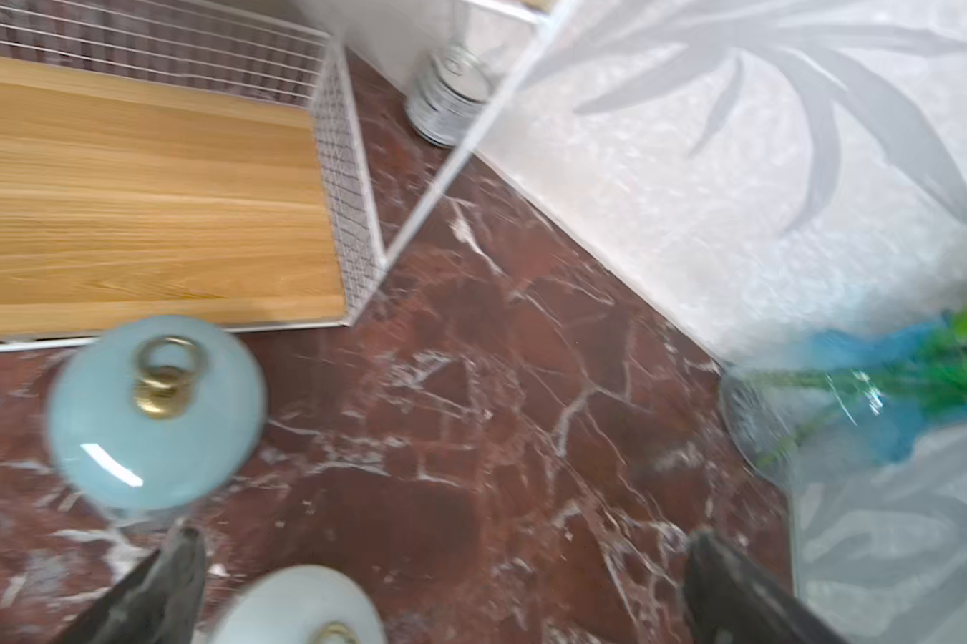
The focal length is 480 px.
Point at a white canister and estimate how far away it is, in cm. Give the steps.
Location: (290, 628)
Opposite edges: (210, 632), (385, 632)
Span in pixels = 385 − 210 = 175 px
Physical span ≈ 7.1 cm
Depth = focal length × physical span ÷ span in pixels = 480 × 7.1 ÷ 175 = 19.5 cm
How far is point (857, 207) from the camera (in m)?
0.450
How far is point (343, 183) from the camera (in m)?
0.378
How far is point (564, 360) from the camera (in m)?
0.453
